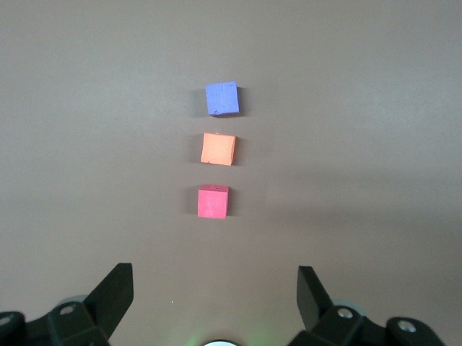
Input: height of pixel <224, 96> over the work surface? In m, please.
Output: 0.058 m
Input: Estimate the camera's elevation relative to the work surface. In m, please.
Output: 0.628 m
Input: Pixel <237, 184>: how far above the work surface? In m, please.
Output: 0.000 m
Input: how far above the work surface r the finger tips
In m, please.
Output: 0.477 m
